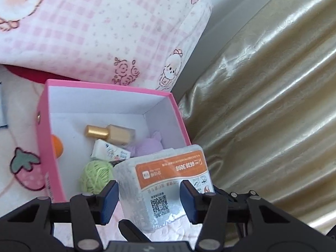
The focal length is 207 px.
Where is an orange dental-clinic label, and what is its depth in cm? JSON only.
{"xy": [169, 169], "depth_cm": 15.6}
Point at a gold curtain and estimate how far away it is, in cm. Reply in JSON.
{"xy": [284, 105], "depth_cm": 62.0}
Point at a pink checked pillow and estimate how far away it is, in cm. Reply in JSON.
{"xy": [80, 22], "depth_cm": 33.8}
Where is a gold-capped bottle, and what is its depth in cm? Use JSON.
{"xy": [110, 132], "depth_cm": 41.8}
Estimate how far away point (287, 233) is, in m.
0.057
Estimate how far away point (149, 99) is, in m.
0.466
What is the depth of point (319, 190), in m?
0.490
